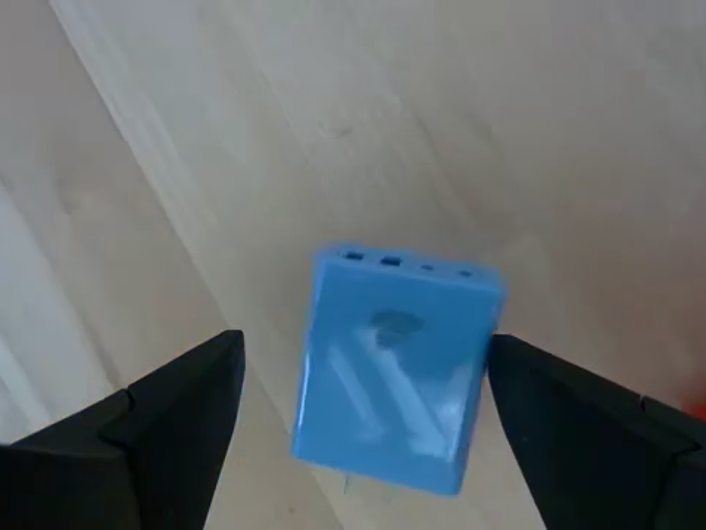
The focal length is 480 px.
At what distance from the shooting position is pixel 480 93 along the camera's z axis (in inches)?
4.94

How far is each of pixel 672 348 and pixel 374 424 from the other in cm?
8.5

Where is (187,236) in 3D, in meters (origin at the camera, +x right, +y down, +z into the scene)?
(-0.052, -0.009, 0.145)

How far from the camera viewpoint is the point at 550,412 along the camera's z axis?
0.273 ft

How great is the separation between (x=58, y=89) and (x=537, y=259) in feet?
0.495

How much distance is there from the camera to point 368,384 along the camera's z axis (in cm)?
10.8

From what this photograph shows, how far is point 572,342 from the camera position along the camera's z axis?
0.136 m

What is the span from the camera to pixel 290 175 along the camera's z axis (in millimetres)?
137

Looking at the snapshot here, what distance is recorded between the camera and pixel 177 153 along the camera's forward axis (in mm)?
140

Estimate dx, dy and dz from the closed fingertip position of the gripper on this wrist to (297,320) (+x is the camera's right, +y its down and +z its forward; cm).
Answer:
(-2.0, -0.3, 3.6)

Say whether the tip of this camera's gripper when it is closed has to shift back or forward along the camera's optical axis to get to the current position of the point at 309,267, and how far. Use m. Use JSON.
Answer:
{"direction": "forward", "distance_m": 0.032}

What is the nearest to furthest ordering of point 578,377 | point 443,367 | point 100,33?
point 578,377 → point 443,367 → point 100,33

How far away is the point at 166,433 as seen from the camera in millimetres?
66

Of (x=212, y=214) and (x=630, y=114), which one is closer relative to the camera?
(x=630, y=114)

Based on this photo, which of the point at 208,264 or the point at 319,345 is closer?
the point at 319,345

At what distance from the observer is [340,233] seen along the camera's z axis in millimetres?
138

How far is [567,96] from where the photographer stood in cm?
12.3

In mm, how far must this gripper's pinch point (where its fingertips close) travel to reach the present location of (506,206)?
56

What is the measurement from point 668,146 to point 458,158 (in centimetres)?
5.0

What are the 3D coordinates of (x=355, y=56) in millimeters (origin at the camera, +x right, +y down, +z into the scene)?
(0, -56, 128)

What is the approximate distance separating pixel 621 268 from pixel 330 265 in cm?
8.0

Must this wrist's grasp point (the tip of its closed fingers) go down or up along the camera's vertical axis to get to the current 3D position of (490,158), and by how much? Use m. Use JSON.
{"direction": "up", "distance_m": 0.048}

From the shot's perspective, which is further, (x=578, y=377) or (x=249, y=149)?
(x=249, y=149)

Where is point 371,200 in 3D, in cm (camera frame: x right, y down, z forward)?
(0.5, -1.8, 13.5)

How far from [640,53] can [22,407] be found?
0.225 meters

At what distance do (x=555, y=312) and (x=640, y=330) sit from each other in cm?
2.2

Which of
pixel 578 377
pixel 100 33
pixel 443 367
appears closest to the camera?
pixel 578 377
